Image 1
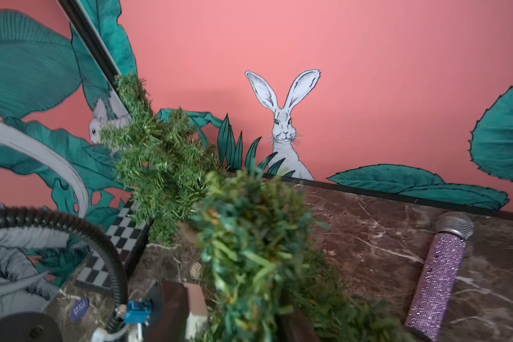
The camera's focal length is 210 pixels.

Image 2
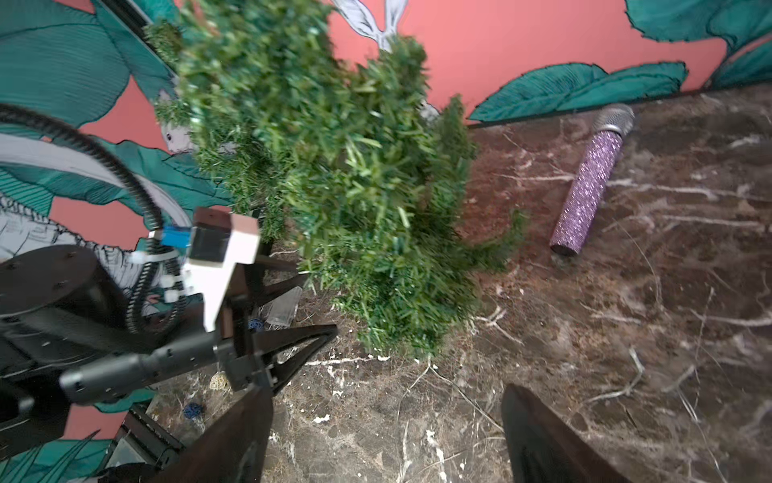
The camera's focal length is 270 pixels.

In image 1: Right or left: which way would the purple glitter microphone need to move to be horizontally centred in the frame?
Left
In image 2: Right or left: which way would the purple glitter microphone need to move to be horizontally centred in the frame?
Left
